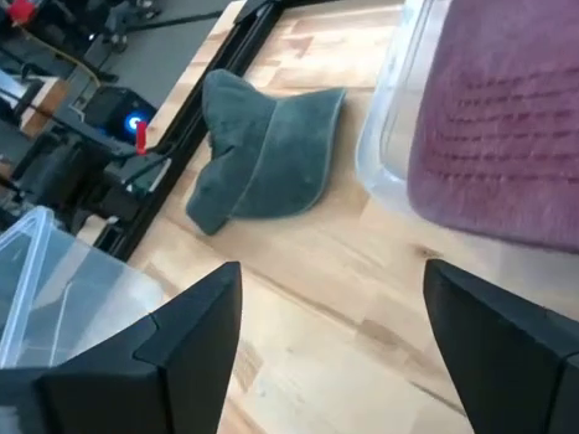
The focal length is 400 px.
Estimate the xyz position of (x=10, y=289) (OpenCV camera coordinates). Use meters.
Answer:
(-0.292, 0.076, 0.428)

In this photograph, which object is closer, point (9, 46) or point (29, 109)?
point (29, 109)

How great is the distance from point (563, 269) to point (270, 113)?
0.28m

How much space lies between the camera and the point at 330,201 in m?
0.37

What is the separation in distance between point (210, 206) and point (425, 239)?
22.7cm

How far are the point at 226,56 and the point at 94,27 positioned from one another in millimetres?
3925

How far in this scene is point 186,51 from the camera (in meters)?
3.03

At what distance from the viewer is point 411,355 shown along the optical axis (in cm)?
26.4

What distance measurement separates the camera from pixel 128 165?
21.55 inches

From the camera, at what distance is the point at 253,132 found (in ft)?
1.28

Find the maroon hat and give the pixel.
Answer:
(564, 129)

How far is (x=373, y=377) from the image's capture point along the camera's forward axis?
0.27 meters

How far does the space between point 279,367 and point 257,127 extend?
0.22m

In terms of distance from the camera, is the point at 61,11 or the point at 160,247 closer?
the point at 160,247

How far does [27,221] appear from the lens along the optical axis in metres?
0.38

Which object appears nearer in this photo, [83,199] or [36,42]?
[83,199]

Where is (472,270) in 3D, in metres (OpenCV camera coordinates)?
(0.124, 0.036, 0.267)

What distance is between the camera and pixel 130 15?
3.93 meters
